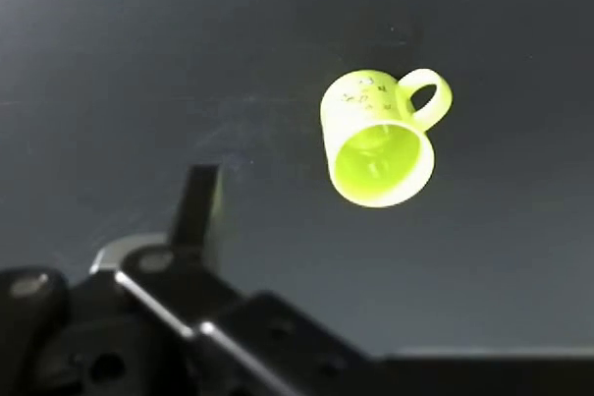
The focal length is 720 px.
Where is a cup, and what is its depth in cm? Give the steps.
Pixel: (351, 113)
Opposite edges: (385, 71), (387, 206)
Size in pixels = sqrt((387 - 385)^2 + (206 - 71)^2) = 135 px
Real size: about 12.2 cm
Depth = focal length * real size / size in pixels = 720 * 12.2 / 135 = 65.1 cm
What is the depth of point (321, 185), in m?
0.736
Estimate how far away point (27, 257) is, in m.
0.766
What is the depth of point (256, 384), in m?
0.086
